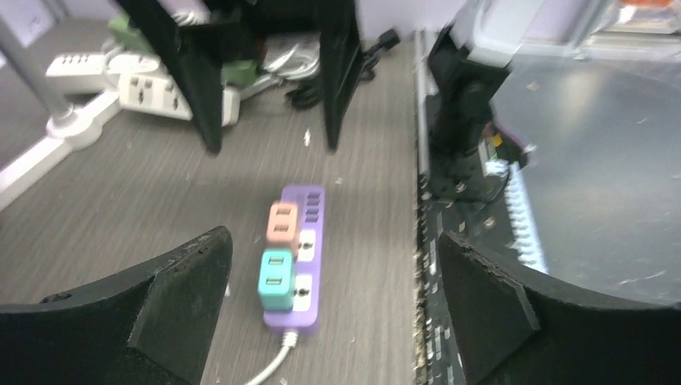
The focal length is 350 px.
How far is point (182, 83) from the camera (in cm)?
23.2
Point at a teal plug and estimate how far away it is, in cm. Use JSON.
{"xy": [277, 270], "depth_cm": 28.5}
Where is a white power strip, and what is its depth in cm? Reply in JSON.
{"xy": [149, 92], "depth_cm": 46.9}
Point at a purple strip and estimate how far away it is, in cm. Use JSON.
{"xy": [308, 196], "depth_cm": 38.9}
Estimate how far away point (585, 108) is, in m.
0.534
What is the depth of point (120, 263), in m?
0.369
